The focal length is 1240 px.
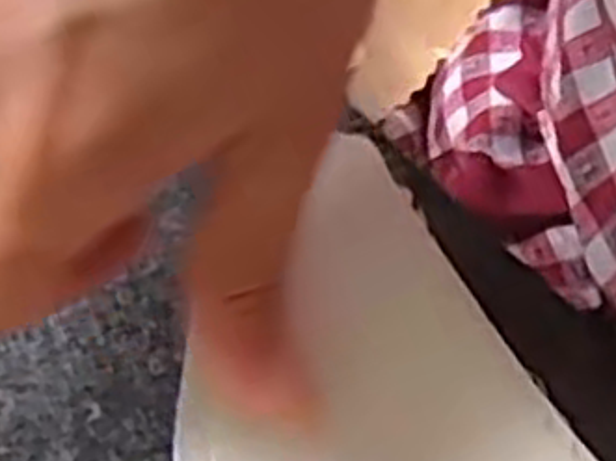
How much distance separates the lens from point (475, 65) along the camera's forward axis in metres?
0.396

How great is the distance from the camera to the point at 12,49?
205 mm

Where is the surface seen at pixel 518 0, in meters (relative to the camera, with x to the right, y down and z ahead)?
(0.066, -0.072, 0.404)

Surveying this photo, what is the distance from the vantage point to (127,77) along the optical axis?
0.670 feet

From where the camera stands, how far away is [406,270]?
0.265 metres

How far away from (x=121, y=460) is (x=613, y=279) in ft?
0.403

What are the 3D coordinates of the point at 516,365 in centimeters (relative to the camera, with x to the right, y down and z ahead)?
(4.2, 2.7, 25.6)

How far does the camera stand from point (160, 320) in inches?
11.08

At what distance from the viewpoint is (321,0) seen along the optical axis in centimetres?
21.8

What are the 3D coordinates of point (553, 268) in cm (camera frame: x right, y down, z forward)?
(6.8, 1.1, 35.5)

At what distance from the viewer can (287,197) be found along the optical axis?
233 mm

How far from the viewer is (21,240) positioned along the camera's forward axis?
215 millimetres

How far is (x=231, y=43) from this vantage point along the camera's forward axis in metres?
0.209
